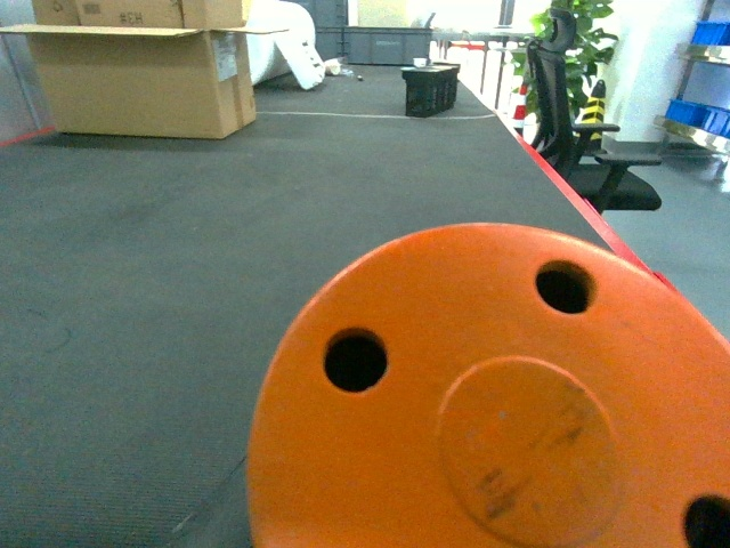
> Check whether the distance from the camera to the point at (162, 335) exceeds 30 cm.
yep
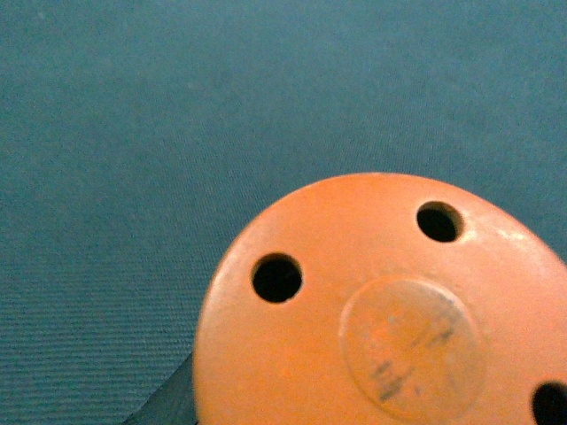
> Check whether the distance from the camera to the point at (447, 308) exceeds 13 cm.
nope
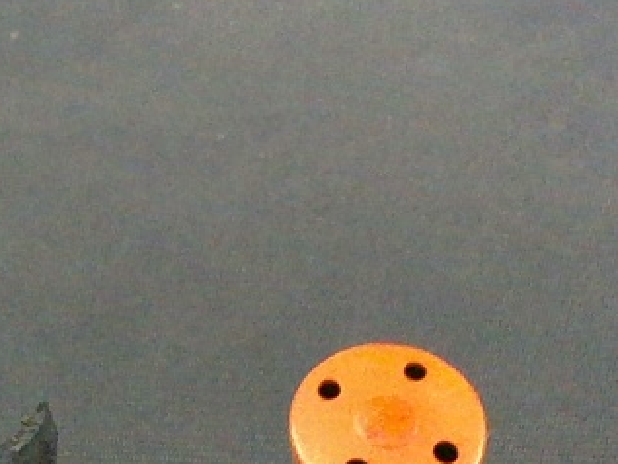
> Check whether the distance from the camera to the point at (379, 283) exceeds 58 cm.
nope
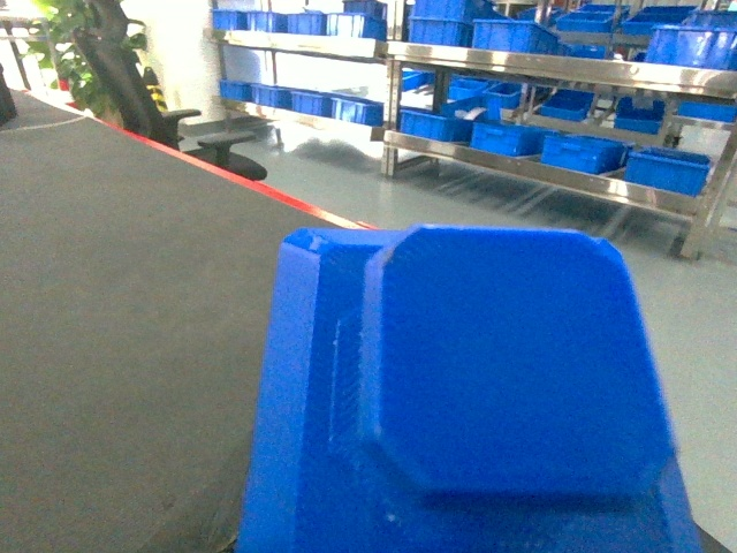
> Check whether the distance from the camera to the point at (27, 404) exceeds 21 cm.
yep
